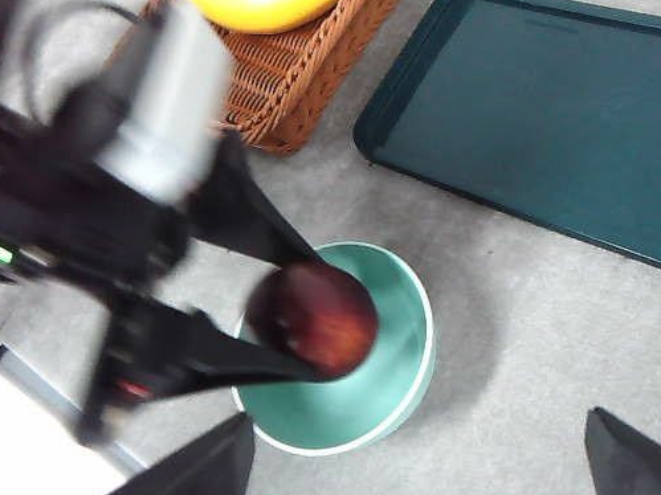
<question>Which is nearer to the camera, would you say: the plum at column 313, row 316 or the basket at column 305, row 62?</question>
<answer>the plum</answer>
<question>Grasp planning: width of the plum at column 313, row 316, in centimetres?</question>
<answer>approximately 6.0 centimetres</answer>
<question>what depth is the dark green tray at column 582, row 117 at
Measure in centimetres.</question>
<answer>approximately 38.8 centimetres</answer>
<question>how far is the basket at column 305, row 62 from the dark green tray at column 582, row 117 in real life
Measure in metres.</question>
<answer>approximately 0.187 metres</answer>
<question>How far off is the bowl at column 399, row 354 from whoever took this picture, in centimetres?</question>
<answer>approximately 35.2 centimetres</answer>
